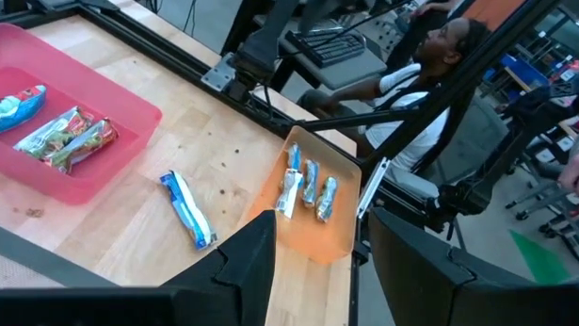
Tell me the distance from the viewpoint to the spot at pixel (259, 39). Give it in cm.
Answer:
Approx. 62.6 cm
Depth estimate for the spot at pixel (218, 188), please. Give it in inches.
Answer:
Approx. 21.2 in
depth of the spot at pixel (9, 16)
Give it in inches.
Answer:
Approx. 20.5 in
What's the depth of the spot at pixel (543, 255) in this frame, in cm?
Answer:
Approx. 349.3 cm
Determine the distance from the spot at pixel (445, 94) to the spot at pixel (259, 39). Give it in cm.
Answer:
Approx. 39.0 cm
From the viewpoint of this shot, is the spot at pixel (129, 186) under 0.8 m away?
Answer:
Yes
